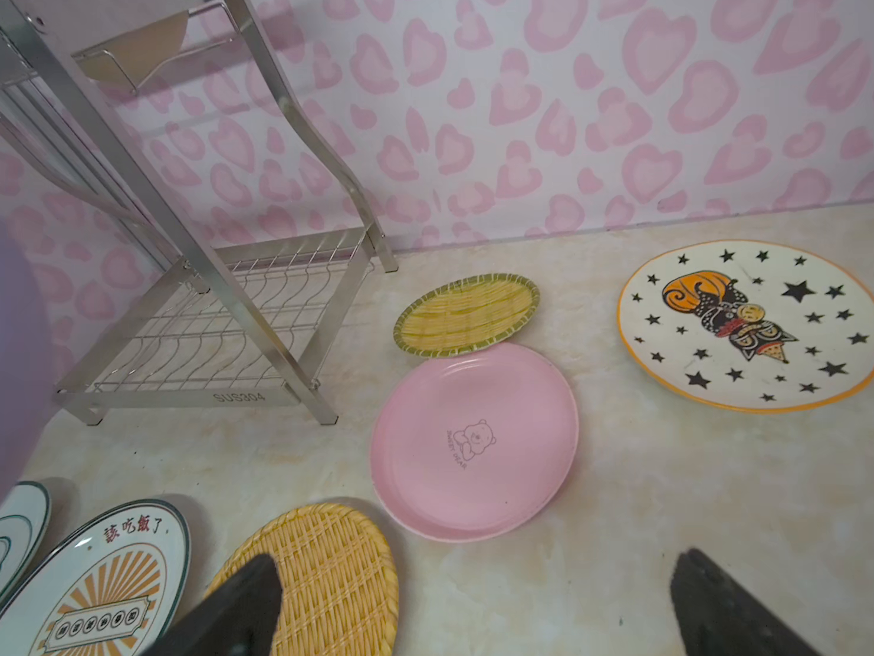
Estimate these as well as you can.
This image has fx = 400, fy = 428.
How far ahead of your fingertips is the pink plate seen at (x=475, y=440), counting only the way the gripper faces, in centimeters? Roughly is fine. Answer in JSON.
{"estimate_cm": 25}
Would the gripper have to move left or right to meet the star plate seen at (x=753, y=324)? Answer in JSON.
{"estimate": "right"}
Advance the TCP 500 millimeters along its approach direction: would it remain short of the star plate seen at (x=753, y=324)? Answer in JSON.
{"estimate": false}
